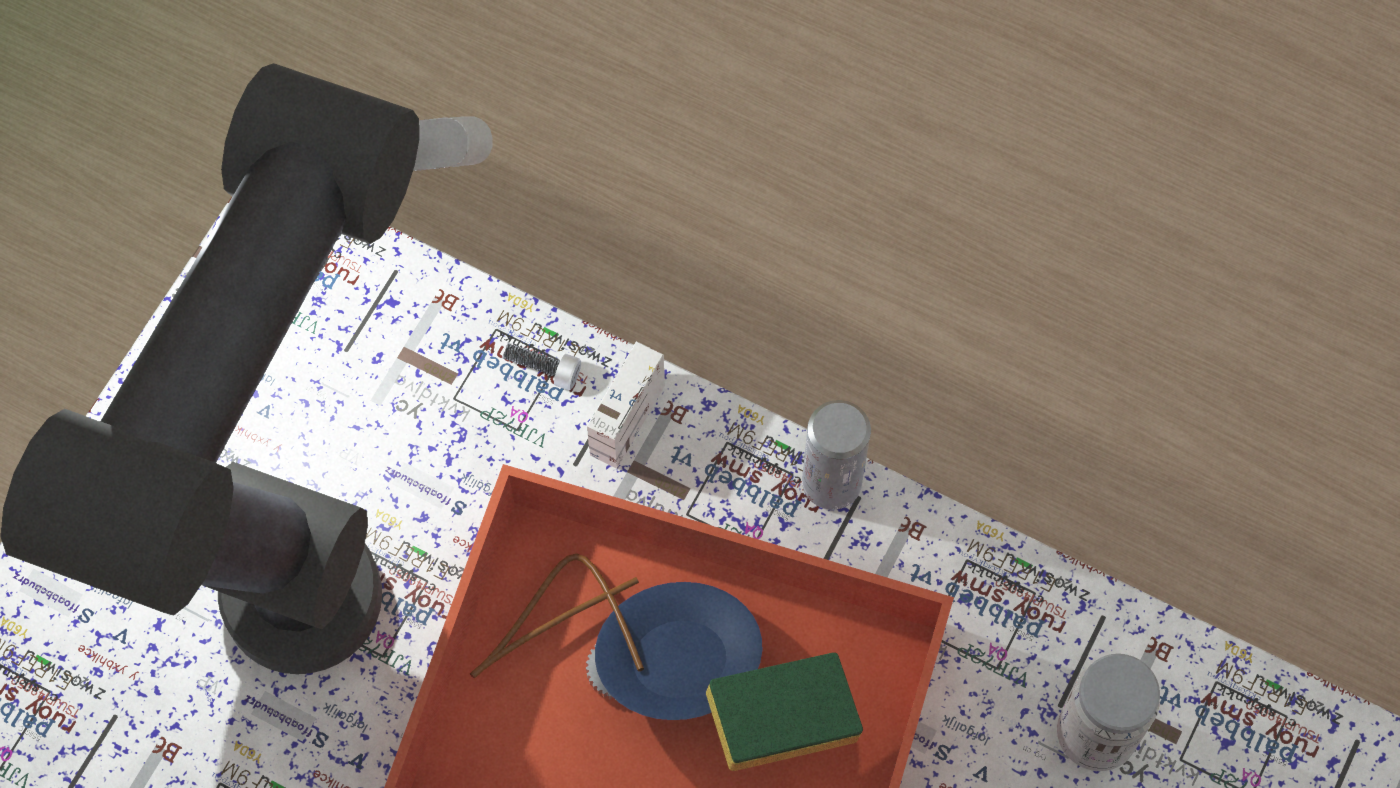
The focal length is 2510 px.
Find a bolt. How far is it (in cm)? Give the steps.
Pixel: (548, 365)
Opposite edges: (504, 351), (577, 375)
Size in the image = √((577 − 504)² + (375 − 351)²) = 77 px
True size ≈ 7.1 cm
Depth = focal length × true size / size in the image = 2510 × 7.1 / 77 = 231.4 cm
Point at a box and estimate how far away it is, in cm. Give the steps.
Pixel: (626, 405)
Opposite edges: (596, 457), (656, 351)
Size in the image = √((656 − 596)² + (457 − 351)²) = 122 px
True size ≈ 10.8 cm
Depth = focal length × true size / size in the image = 2510 × 10.8 / 122 = 222.2 cm
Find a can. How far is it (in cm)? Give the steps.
Pixel: (835, 454)
Opposite edges: (805, 450), (865, 459)
Size in the image = √((865 − 805)² + (459 − 450)²) = 61 px
True size ≈ 5.0 cm
Depth = focal length × true size / size in the image = 2510 × 5.0 / 61 = 205.7 cm
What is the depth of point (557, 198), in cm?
318.7
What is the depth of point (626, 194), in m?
3.19
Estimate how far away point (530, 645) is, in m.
2.16
